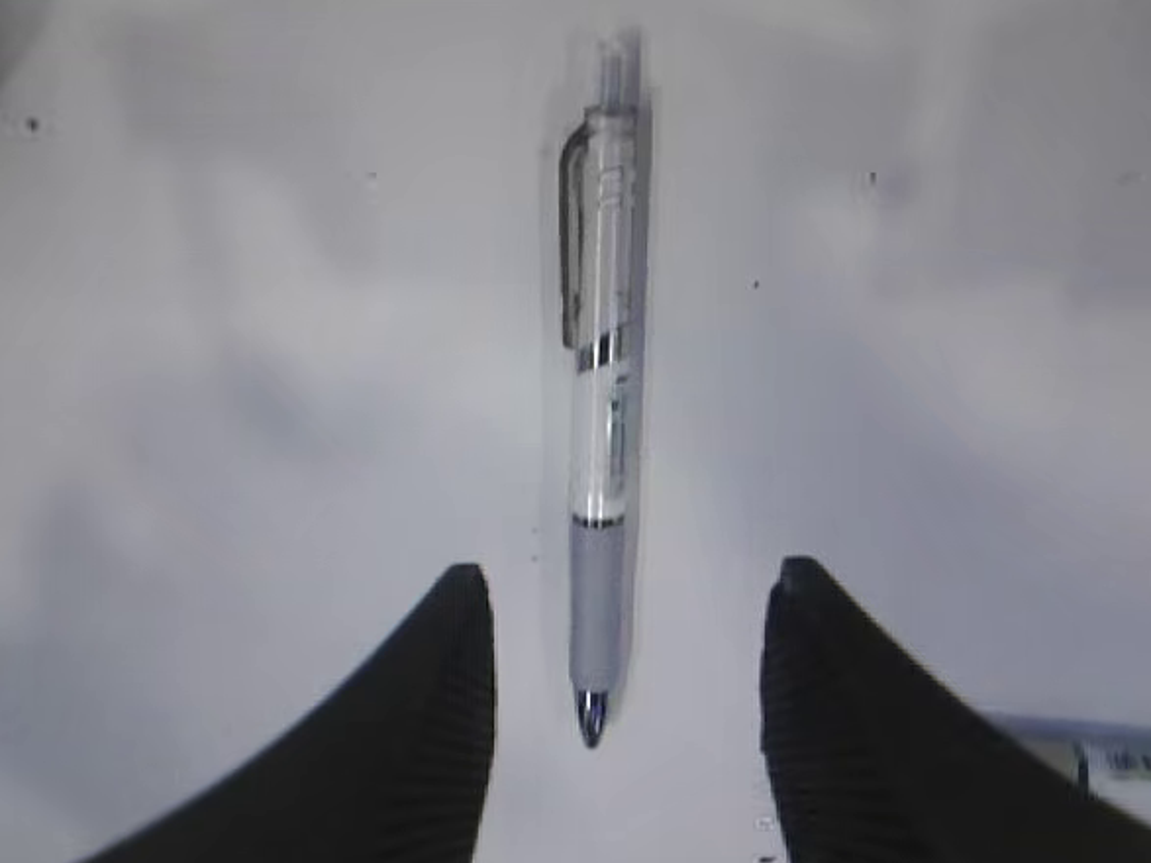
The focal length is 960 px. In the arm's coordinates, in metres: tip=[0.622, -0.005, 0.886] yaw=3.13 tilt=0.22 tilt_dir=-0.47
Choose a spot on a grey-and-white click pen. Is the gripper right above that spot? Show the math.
Grey-and-white click pen: at (602, 395)
Spot straight below the gripper: (697, 372)
Gap right in the image ≈ -0.020 m
Gap up in the image ≈ -0.004 m
Image right, in the arm's axes = (cos(yaw), sin(yaw)) = (cos(3.13), sin(3.13)) = (-1.000, 0.012)
Image up, in the arm's axes = (-sin(yaw), cos(yaw)) = (-0.012, -1.000)
Move = gap right × image right + gap up × image up = -0.020 × (-1.000, 0.012) + (-0.004) × (-0.012, -1.000) = (0.020, 0.004) m
New position = tip + move = (0.622, -0.005) + (0.020, 0.004) = (0.642, -0.001) m
Length of the move = √(0.020² + 0.004²) = 0.02040 m
Lined up (within 0.02 m)? 0.02040 ≥ 0.02, so no
